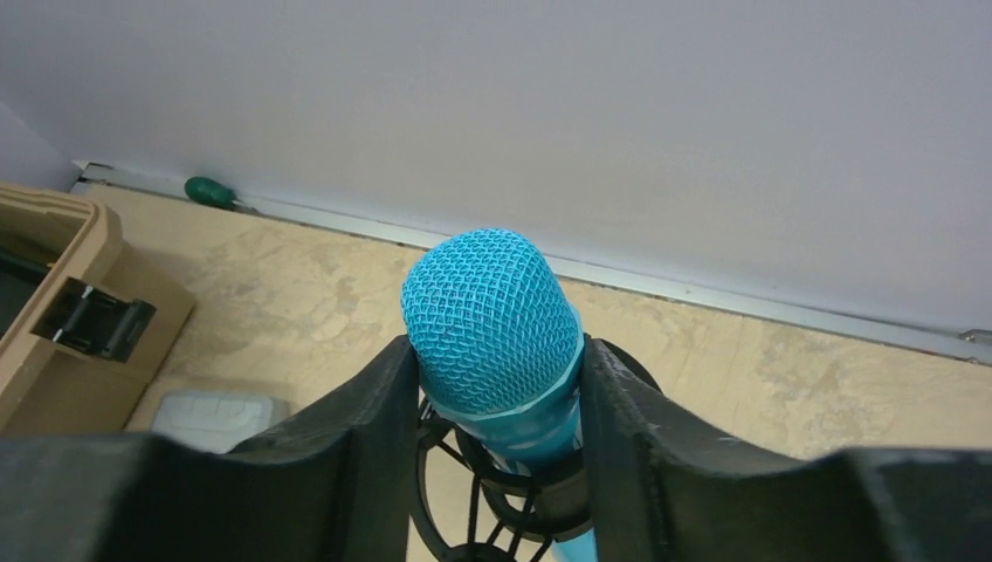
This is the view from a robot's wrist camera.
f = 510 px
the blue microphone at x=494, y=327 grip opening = 45 mm
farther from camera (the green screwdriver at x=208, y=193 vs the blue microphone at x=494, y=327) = the green screwdriver
